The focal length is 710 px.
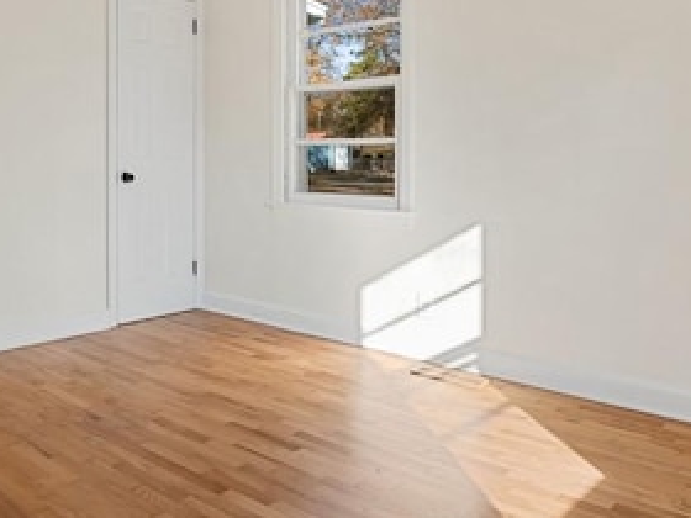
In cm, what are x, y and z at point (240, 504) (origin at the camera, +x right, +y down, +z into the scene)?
(-36, 79, 242)

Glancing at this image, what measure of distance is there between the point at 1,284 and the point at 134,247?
977mm

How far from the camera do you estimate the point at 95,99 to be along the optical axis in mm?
4263

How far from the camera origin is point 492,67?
3749 millimetres

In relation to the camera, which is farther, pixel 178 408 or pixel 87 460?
pixel 178 408

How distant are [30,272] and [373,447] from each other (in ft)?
7.70

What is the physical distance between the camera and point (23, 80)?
3.86 meters

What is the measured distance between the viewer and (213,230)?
16.7 feet

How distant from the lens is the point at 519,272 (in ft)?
12.4

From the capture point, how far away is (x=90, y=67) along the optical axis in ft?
13.8

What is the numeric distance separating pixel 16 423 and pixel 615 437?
2.48m

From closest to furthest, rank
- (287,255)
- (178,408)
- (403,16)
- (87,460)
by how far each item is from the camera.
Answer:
(87,460) < (178,408) < (403,16) < (287,255)

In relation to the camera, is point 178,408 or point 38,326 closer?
point 178,408

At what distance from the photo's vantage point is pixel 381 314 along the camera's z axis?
170 inches

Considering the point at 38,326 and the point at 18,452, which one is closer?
the point at 18,452

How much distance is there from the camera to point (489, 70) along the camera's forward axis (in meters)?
3.76

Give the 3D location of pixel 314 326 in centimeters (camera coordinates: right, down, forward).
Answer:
(-23, 41, 462)

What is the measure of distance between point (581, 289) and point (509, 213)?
487 mm

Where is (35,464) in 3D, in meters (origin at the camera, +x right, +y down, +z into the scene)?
(-1.16, 0.76, 2.58)

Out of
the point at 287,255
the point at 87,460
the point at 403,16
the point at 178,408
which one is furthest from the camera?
the point at 287,255

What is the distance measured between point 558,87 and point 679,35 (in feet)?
1.77

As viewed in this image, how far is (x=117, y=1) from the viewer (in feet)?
14.1

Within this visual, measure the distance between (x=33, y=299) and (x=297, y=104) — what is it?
2.10 metres
